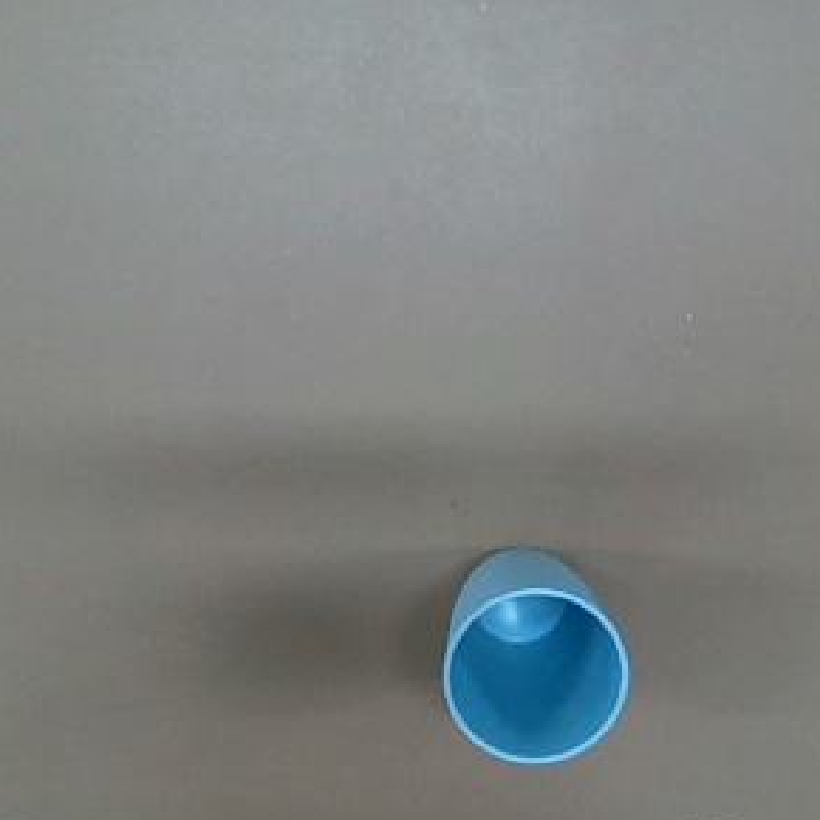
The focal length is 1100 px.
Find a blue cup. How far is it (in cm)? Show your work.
Pixel: (535, 660)
Edge pixels: (522, 760), (556, 557)
Span in the image = sqrt((556 - 522)^2 + (760 - 557)^2) = 206 px
Physical span ≈ 9.7 cm
Depth = focal length * physical span / span in the image = 1100 * 9.7 / 206 = 51.8 cm
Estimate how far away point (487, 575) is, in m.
0.53
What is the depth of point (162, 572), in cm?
56.1
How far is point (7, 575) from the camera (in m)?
0.56
